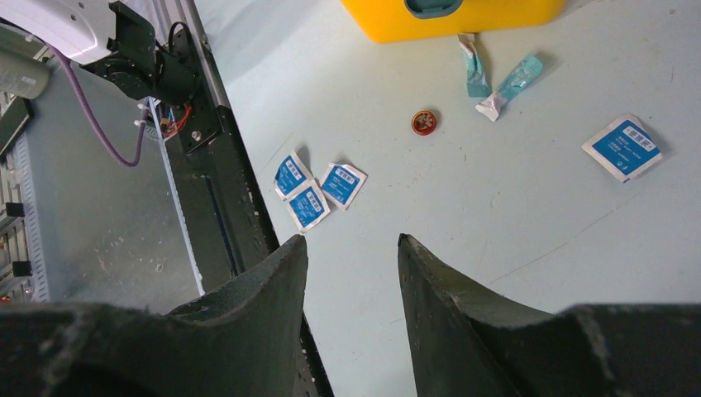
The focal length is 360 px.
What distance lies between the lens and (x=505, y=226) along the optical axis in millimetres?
344

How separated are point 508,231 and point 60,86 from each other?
84.4cm

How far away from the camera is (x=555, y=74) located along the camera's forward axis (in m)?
0.341

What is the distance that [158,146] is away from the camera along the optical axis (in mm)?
552

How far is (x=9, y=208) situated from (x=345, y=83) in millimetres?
714

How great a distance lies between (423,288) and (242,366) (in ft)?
0.165

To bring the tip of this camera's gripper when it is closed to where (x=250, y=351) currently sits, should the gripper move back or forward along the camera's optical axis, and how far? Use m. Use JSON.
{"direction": "back", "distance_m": 0.082}

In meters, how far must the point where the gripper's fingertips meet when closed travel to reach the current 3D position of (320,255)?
0.278

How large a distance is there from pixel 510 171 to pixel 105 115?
0.661 m

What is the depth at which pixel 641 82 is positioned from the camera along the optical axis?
0.312 metres

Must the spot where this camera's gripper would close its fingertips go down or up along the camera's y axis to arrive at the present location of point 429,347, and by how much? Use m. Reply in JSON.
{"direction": "down", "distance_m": 0.020}

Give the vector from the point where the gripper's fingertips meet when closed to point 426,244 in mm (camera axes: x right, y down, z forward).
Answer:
(77, 29, 223)

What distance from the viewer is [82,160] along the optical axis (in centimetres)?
63.2

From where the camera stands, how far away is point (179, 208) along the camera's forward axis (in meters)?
0.517

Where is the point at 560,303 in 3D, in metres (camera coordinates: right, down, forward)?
(0.187, 0.093, 0.317)

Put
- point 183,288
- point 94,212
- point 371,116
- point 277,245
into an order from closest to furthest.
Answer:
point 371,116 → point 277,245 → point 183,288 → point 94,212

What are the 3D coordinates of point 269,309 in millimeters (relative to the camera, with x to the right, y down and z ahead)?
(-20, 25, 82)

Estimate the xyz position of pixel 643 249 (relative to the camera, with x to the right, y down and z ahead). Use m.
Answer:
(0.246, 0.042, 0.298)

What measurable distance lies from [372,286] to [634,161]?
0.883 feet

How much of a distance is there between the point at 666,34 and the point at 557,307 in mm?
258

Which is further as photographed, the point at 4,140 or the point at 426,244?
the point at 4,140

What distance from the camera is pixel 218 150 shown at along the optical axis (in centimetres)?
50.0

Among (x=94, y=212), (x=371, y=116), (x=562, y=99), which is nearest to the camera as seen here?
(x=562, y=99)

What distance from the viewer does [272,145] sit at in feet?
1.534

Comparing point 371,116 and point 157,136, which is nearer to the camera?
point 371,116

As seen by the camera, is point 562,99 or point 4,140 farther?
point 4,140

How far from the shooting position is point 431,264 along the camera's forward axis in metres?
0.107
